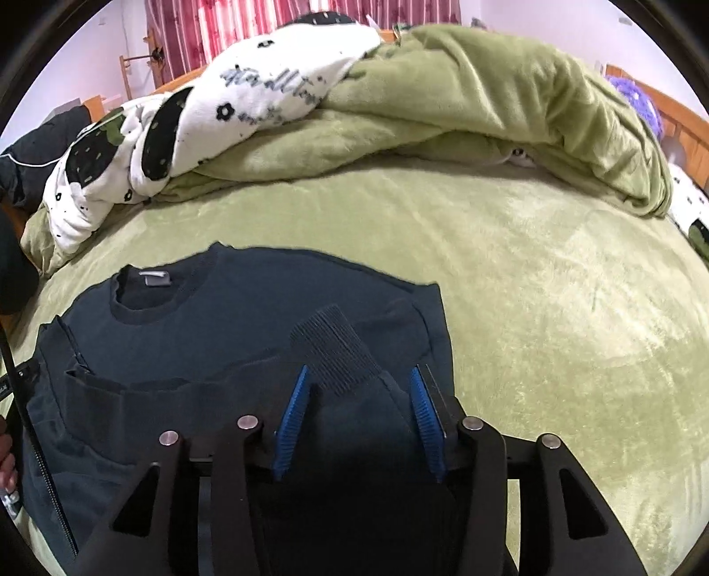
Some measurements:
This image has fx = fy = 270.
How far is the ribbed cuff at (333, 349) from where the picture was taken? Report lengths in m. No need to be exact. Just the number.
0.15
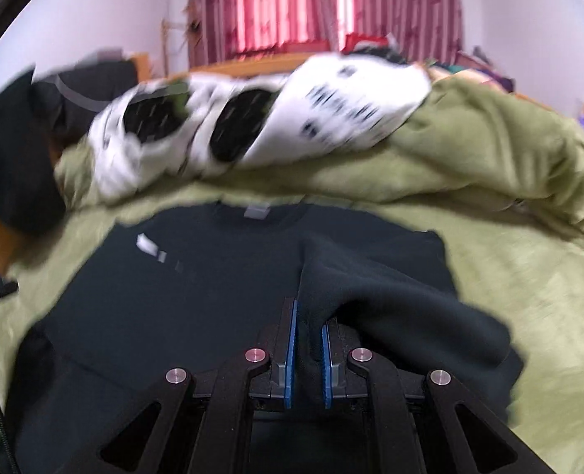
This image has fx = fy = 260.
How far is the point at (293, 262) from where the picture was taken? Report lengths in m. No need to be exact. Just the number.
0.32
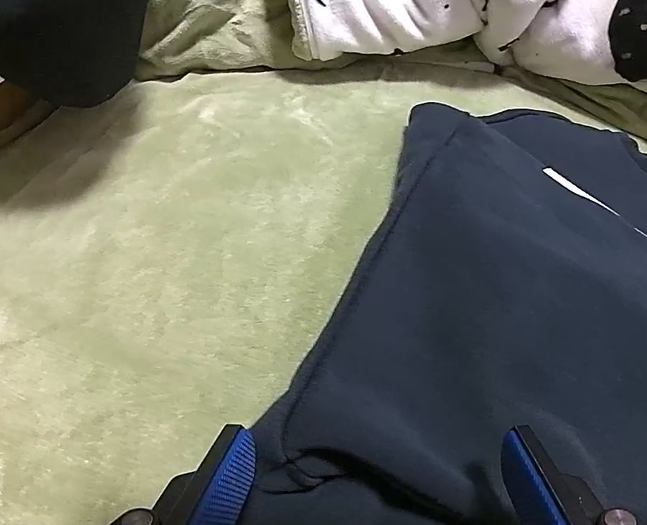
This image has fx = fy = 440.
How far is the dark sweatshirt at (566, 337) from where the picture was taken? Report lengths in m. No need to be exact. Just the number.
0.16
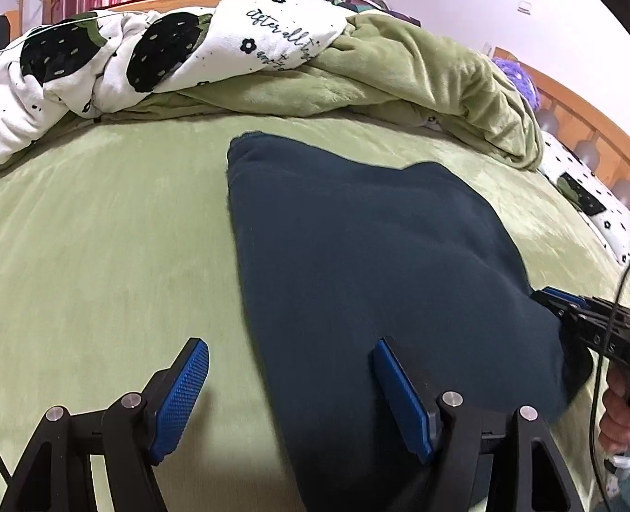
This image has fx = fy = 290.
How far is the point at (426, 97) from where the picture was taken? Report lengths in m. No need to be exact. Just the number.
0.47
